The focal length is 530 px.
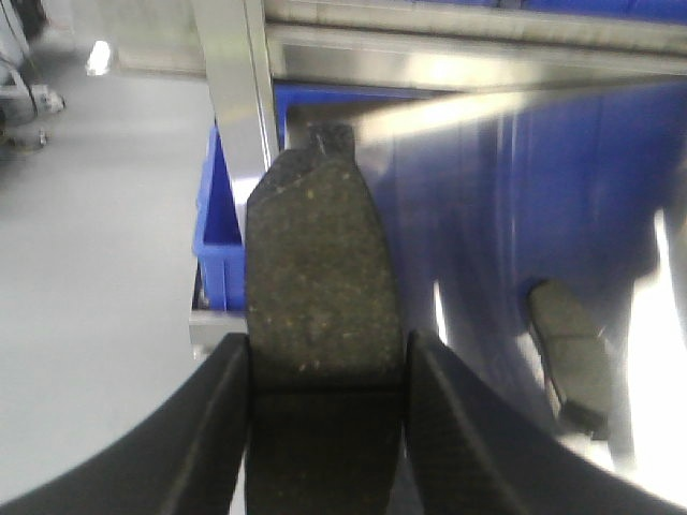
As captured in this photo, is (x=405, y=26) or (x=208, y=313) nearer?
(x=405, y=26)

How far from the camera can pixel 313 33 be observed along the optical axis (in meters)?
0.540

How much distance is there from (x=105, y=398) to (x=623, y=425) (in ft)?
3.654

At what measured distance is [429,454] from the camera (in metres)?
0.093

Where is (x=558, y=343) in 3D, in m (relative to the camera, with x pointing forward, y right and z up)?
(0.331, 0.140, -0.068)

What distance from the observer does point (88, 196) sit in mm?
1648

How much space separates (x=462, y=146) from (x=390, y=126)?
0.244ft

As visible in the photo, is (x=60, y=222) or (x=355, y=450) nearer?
(x=355, y=450)

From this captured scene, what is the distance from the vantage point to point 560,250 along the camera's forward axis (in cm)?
40.1

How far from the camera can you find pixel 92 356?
123.8 centimetres

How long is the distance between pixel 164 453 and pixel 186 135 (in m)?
1.915

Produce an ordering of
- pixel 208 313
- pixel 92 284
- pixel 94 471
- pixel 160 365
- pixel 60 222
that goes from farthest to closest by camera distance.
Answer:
1. pixel 60 222
2. pixel 92 284
3. pixel 160 365
4. pixel 208 313
5. pixel 94 471

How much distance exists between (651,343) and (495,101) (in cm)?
30.6

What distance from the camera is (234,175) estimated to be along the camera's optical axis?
61.2 centimetres

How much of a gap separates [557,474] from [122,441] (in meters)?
0.060

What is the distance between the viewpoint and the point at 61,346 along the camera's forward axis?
1262 millimetres

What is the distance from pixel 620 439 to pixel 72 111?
6.950 ft

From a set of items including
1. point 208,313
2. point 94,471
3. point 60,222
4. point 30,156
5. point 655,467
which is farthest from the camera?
point 30,156

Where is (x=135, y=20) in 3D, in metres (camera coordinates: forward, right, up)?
(0.532, -0.195, 0.212)

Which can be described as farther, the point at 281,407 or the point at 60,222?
the point at 60,222

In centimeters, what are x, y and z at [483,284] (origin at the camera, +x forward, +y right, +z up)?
(37.7, 10.8, -3.6)

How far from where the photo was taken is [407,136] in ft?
1.692

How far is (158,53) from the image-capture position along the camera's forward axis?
22.37 inches
